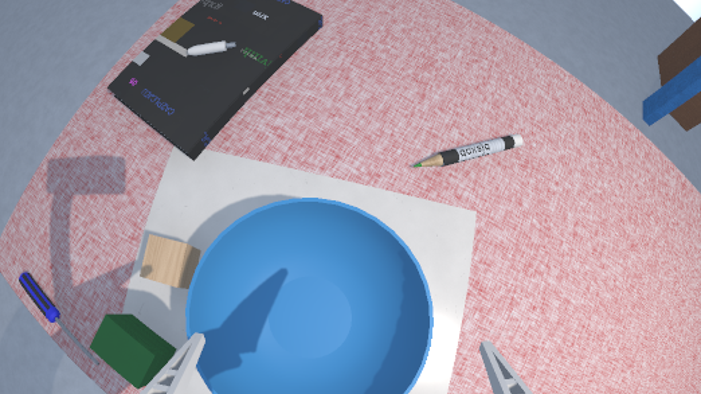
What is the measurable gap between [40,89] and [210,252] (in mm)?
1847

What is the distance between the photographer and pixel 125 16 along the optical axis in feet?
4.417

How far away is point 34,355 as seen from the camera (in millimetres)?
851

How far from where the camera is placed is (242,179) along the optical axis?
0.311 meters

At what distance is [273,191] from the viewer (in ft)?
1.021

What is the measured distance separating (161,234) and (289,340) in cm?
15.3

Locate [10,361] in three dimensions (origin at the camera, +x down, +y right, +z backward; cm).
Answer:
(69.6, -142.9, -81.4)

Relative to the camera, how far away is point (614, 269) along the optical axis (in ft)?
1.068

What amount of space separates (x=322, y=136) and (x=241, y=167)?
0.085 m

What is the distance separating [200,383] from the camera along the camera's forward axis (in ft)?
0.828

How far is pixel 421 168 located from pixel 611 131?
1.033ft

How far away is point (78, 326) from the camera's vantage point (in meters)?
0.250

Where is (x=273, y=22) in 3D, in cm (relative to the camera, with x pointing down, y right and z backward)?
(-19.8, -8.7, -34.8)

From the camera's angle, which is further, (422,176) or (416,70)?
(416,70)

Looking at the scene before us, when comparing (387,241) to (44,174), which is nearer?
(387,241)

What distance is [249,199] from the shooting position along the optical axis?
307 mm

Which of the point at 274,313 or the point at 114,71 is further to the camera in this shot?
the point at 114,71
